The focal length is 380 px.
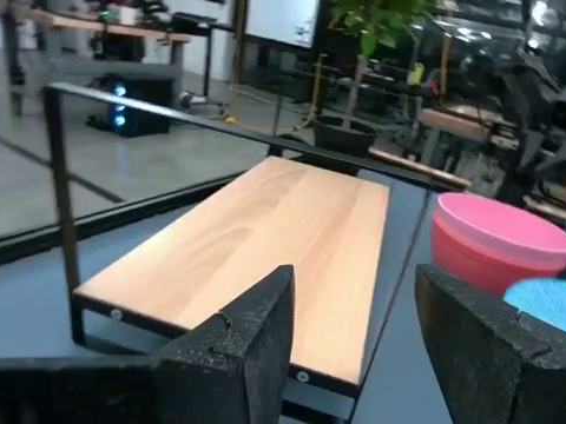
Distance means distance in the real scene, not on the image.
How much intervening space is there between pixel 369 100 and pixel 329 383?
354.1 centimetres

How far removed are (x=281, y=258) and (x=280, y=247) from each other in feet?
0.06

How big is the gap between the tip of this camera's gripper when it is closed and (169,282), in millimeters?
212

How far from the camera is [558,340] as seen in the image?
0.06 meters

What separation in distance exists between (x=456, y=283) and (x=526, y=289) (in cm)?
26.5

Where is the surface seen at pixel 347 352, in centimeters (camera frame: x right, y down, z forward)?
(4.3, 9.3, 24.7)

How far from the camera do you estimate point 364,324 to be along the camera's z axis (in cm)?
27.9

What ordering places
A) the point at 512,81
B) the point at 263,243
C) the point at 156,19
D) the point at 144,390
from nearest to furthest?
1. the point at 144,390
2. the point at 263,243
3. the point at 512,81
4. the point at 156,19

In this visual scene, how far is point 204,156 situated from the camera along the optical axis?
3.58 m

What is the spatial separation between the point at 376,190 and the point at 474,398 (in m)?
0.54

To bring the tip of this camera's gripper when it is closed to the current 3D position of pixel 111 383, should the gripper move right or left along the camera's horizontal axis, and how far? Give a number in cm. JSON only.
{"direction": "left", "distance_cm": 3.7}

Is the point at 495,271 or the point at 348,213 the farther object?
the point at 348,213

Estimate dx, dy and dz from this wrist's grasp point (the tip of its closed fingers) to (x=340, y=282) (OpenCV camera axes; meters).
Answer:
(0.029, 0.041, 0.222)

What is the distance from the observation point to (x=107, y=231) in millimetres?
423

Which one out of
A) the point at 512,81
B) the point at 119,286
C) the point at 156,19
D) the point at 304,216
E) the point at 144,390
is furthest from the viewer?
the point at 156,19

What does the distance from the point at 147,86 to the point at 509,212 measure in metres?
3.10

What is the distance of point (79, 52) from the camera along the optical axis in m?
3.00

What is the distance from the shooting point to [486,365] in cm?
6.6

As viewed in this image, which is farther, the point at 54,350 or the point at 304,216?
the point at 304,216

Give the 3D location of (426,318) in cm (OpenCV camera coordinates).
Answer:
(3.6, 2.7, 9.3)

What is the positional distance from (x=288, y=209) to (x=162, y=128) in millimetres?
3755

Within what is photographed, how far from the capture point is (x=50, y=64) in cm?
274.0

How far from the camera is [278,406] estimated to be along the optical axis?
0.09 metres

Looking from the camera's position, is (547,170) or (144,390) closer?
(144,390)

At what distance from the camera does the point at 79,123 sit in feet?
12.37

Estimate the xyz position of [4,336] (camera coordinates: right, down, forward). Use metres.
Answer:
(-0.197, 0.089, 0.289)

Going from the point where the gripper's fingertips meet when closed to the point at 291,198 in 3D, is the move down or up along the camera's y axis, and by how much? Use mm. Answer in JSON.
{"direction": "up", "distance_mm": 38}
